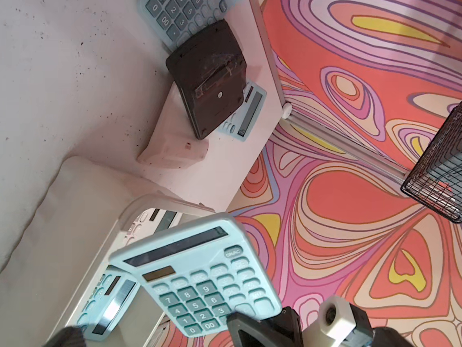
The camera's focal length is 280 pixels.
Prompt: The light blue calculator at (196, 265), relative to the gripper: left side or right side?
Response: Left.

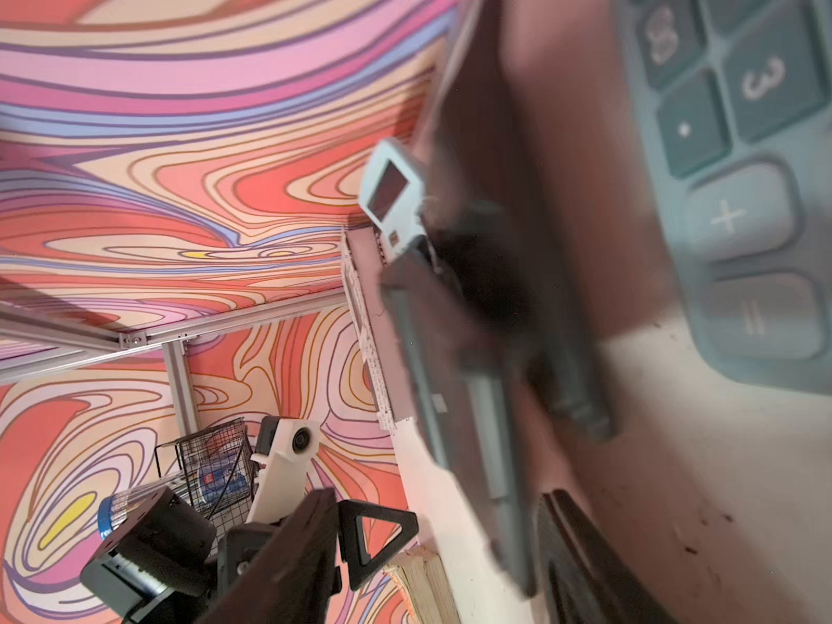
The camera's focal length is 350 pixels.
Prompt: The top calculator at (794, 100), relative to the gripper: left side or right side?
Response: Right.

